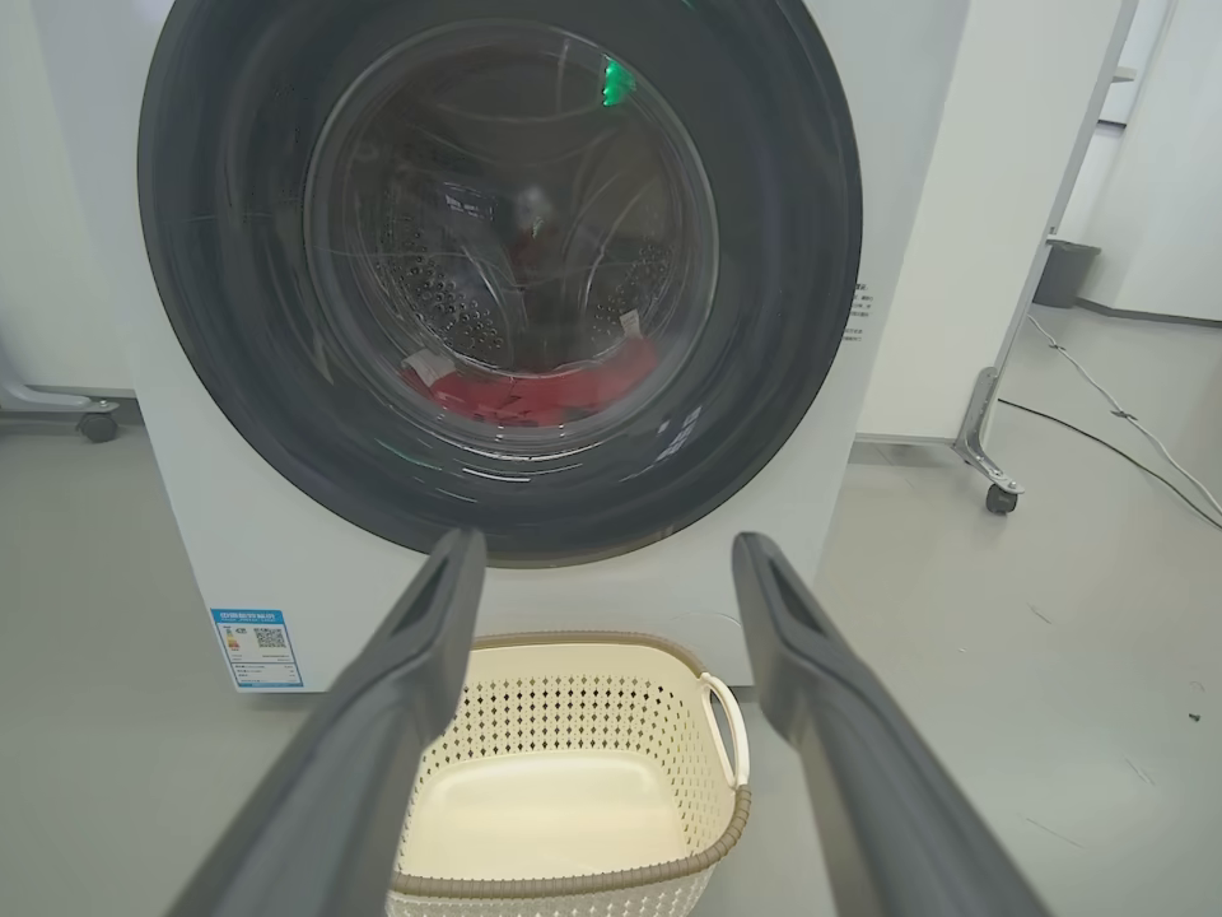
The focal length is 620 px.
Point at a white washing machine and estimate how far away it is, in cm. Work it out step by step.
Pixel: (502, 231)
Endpoints: (127, 345), (876, 345)
Size in the image = 876 - 127 = 749 px
Actual size ≈ 55.3 cm
Depth = focal length × actual size / size in the image = 620 × 55.3 / 749 = 45.8 cm
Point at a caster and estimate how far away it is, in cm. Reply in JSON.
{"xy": [1001, 501], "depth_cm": 111.3}
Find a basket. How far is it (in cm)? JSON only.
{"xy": [575, 819], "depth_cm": 54.9}
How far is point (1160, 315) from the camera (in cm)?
276.9
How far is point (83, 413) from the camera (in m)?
1.085
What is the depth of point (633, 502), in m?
0.483
